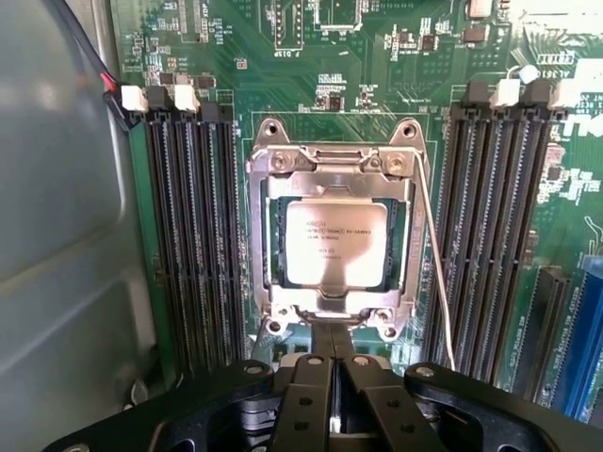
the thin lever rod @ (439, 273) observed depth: 164 millimeters.
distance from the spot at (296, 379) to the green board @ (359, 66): 116 millimeters.
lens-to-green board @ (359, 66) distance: 143 millimeters.
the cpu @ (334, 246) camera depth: 160 millimeters.
